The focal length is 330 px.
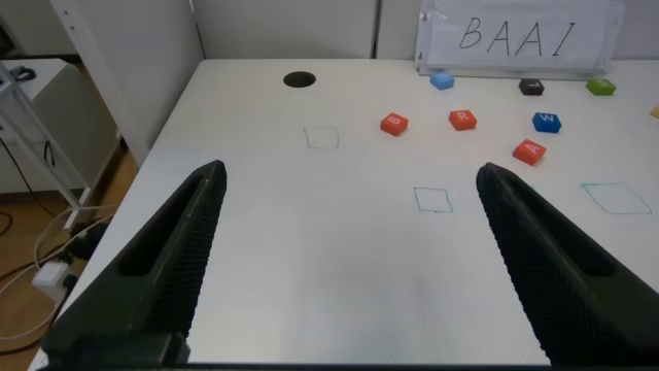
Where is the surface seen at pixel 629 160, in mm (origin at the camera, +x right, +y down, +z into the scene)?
(425, -33, 456)

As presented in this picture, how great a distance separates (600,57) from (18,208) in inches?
75.25

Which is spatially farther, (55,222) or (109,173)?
(109,173)

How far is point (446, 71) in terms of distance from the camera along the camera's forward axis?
2.000 ft

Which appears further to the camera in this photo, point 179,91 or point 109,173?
point 109,173

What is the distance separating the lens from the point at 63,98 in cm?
114.5

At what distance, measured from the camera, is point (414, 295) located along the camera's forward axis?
1.050 ft

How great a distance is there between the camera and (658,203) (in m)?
0.40

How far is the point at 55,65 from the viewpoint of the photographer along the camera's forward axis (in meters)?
1.16

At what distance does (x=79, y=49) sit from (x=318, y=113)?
0.32 meters

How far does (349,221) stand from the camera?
1.254 ft

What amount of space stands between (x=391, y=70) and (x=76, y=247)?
1.21 meters

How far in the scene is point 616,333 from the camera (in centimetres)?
6.4

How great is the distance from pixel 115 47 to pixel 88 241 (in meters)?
1.01

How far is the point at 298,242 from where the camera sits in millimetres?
361

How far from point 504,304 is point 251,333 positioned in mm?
236

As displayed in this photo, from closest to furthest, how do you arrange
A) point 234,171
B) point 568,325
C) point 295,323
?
1. point 568,325
2. point 295,323
3. point 234,171

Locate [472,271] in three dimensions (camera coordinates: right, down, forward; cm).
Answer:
(15.1, 8.9, 33.7)

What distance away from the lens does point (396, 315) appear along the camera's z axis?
12.01 inches

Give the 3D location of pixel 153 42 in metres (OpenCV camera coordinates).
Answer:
(-0.254, -0.212, 0.494)

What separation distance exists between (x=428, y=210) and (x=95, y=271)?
367 millimetres

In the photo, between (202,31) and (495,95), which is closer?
(495,95)

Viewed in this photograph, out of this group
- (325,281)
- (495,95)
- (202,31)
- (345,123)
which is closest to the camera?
(325,281)
